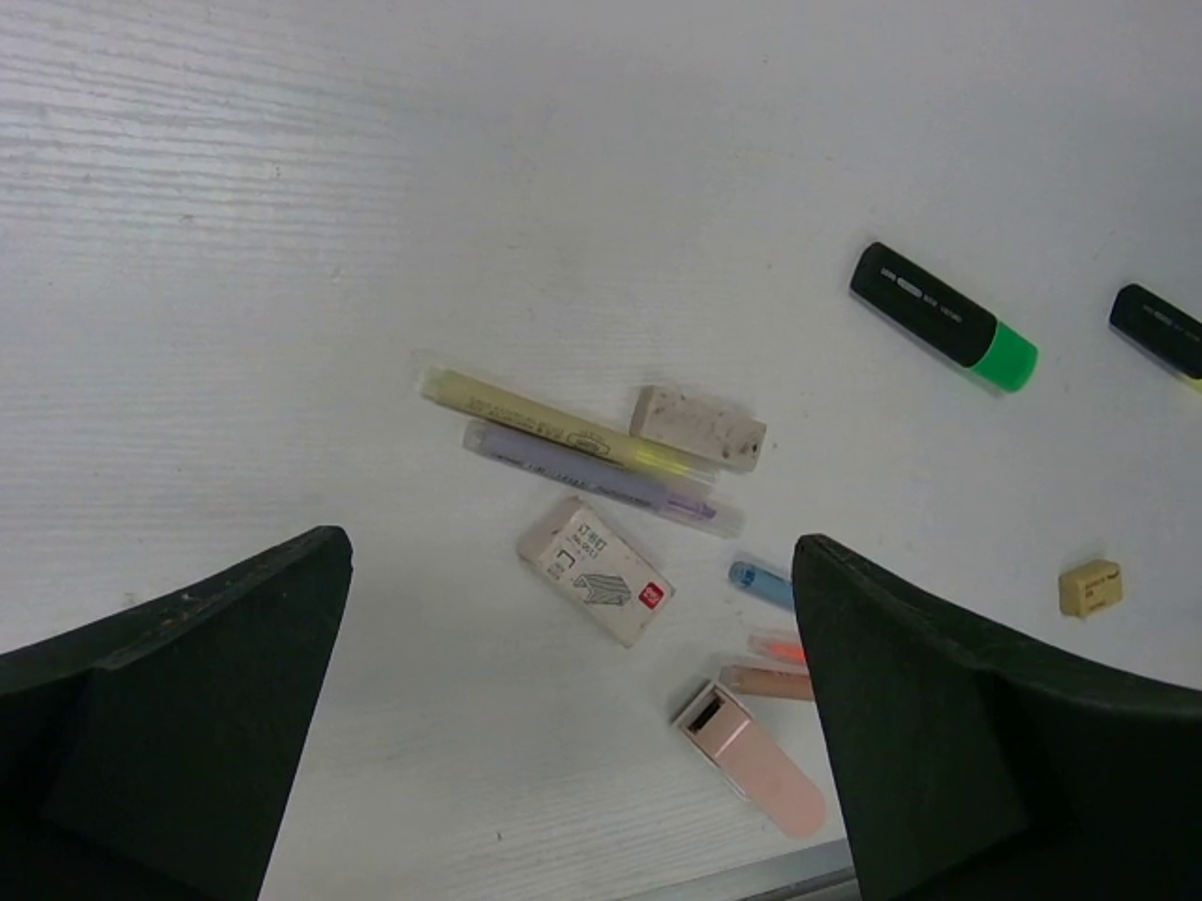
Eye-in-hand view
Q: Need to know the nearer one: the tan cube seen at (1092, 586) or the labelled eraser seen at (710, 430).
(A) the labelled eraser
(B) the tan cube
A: A
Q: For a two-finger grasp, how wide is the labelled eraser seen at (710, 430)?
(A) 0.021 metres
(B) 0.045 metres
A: A
